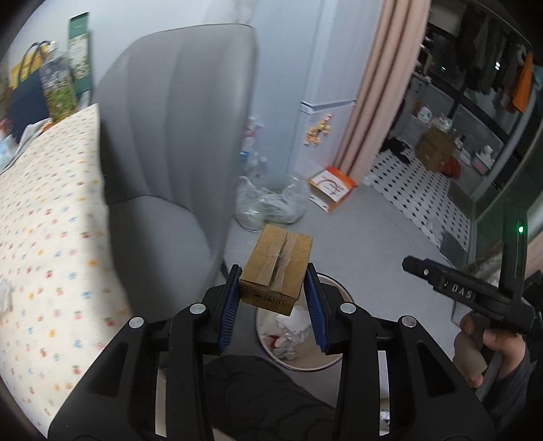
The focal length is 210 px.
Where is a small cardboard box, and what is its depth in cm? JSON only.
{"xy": [274, 271], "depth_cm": 10.8}
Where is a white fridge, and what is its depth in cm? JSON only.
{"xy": [315, 46], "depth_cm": 55.9}
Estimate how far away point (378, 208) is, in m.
1.276
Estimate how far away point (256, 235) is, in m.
1.027
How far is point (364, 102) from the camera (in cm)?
94.0
